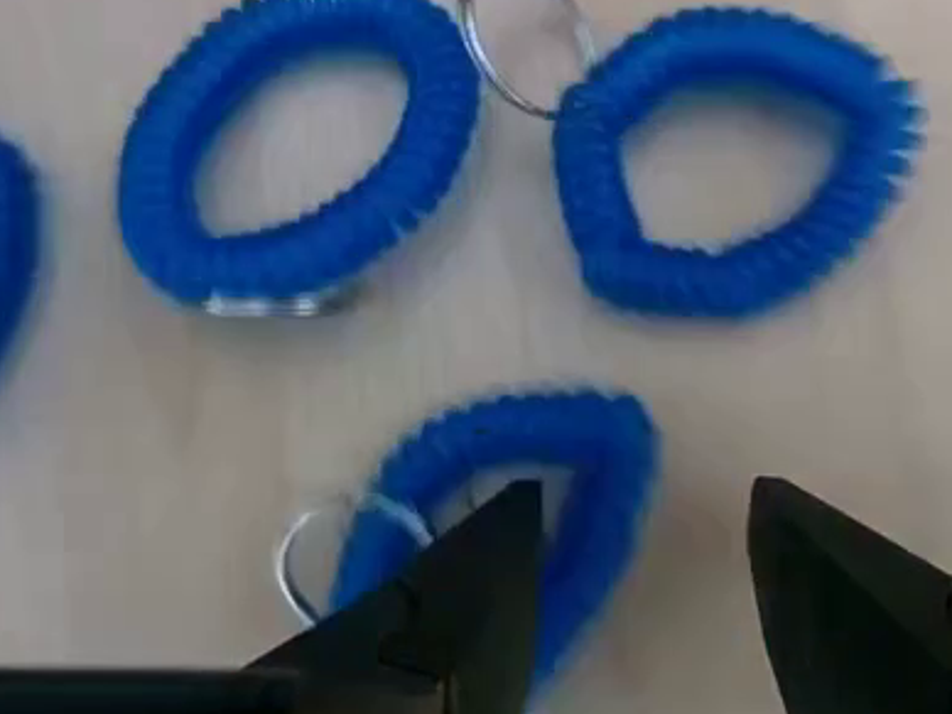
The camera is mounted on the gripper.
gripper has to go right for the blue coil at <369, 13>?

no

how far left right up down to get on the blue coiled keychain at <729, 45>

right 0.010 m, then up 0.061 m

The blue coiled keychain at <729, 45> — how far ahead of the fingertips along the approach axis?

0.022 m

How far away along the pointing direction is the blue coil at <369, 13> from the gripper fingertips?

0.026 m

